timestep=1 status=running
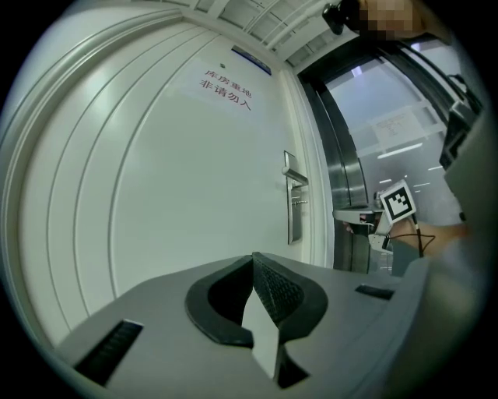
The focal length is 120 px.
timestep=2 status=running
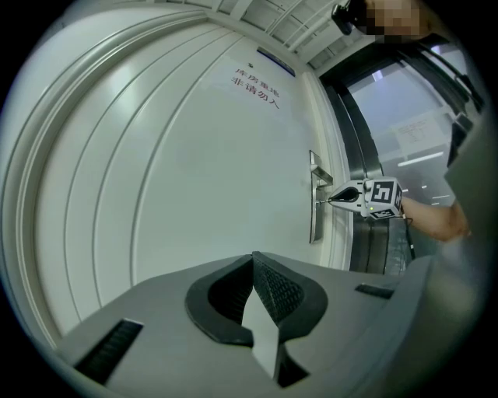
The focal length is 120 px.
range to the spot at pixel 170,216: 0.171 m
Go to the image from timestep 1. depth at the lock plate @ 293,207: 0.384 m
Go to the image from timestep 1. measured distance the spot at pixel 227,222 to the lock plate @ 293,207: 0.242 m
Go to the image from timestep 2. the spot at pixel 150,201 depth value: 0.157 m
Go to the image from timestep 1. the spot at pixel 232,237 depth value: 0.248 m
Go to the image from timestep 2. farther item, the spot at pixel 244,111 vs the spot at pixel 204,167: The spot at pixel 244,111
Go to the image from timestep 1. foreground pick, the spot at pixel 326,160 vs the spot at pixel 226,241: The spot at pixel 226,241
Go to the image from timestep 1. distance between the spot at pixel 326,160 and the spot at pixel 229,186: 0.678 m
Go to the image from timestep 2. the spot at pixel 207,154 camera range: 0.216 m
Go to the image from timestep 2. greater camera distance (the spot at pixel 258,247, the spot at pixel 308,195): The spot at pixel 308,195
